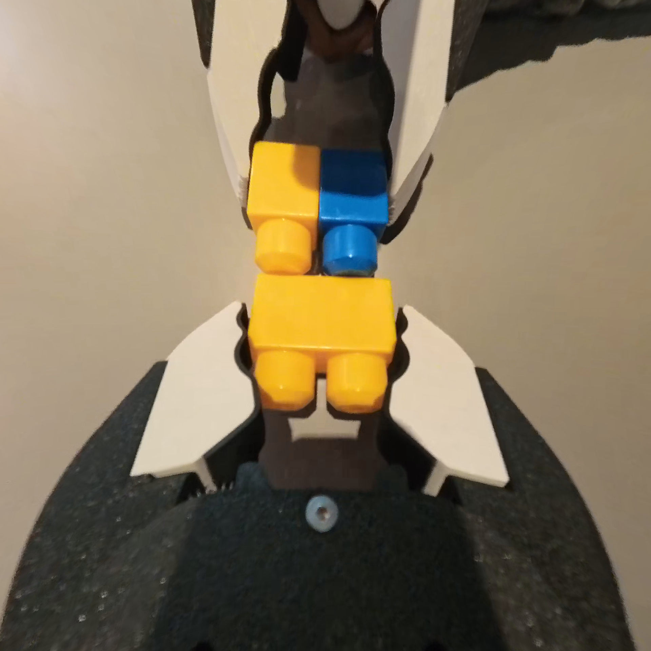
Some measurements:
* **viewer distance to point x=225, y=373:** 8 centimeters
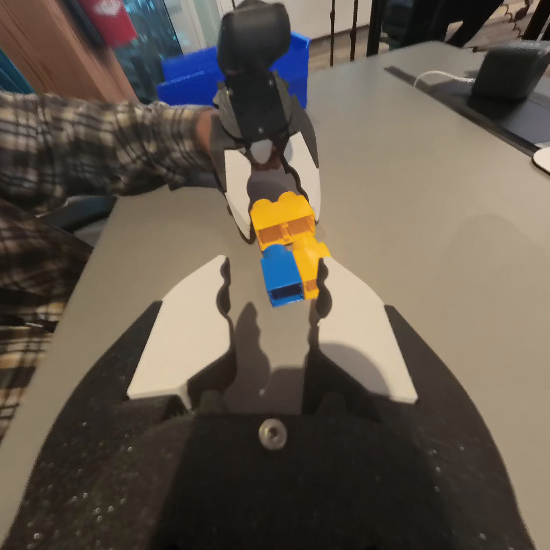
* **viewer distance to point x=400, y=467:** 4 centimeters
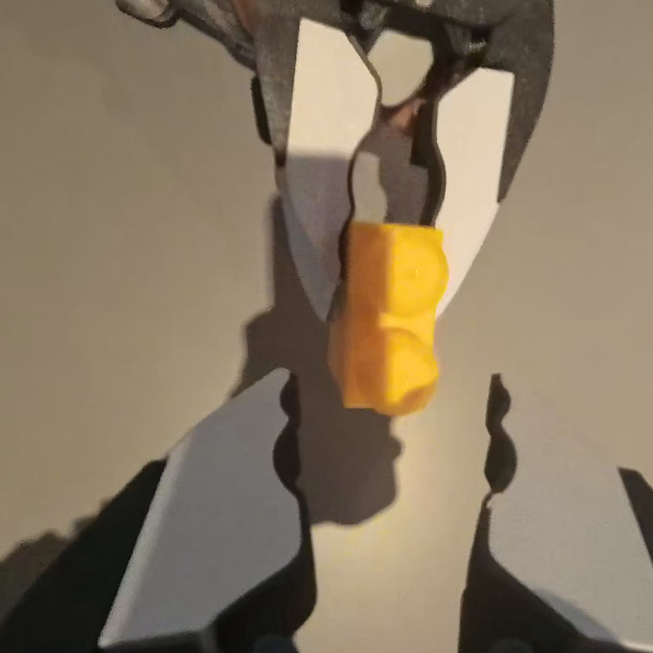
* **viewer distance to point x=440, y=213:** 17 centimeters
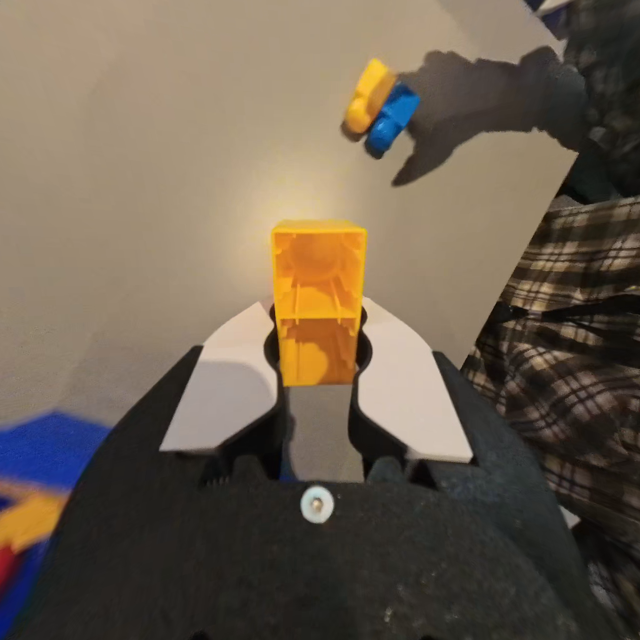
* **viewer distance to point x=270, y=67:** 28 centimeters
